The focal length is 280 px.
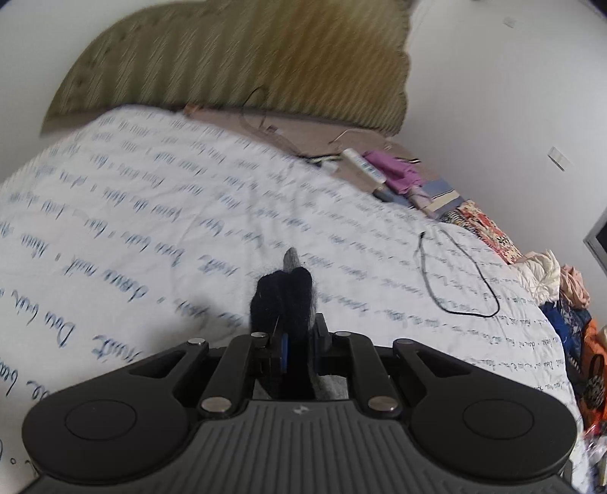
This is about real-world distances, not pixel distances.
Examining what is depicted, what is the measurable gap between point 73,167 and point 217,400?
42.4 centimetres

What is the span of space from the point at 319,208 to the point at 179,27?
2.031 ft

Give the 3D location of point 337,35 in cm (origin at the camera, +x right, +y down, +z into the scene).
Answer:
(14.9, -86.5, 88.9)

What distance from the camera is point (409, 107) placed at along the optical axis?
1.880 meters

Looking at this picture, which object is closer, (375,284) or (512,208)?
(375,284)

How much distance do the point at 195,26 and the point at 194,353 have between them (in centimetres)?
83.1

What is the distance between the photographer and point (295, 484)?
40mm

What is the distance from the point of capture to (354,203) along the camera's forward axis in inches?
23.22

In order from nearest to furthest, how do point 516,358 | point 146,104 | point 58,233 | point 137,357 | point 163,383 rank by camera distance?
1. point 163,383
2. point 137,357
3. point 58,233
4. point 516,358
5. point 146,104

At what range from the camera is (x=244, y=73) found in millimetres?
786

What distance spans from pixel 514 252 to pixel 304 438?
1.535 metres

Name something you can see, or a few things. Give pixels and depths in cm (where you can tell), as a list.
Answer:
- black cable [470,313]
- padded olive headboard [247,64]: 76.2 cm
- remote [364,167]: 88.7 cm
- white bedspread [151,236]: 30.5 cm
- dark navy cuff [282,300]

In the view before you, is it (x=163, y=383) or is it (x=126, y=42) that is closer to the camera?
(x=163, y=383)

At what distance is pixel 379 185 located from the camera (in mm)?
864

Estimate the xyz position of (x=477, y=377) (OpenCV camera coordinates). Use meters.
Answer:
(0.049, 0.035, 0.063)

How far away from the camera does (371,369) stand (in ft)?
0.241

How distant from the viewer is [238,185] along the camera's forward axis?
457 millimetres

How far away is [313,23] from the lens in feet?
2.551
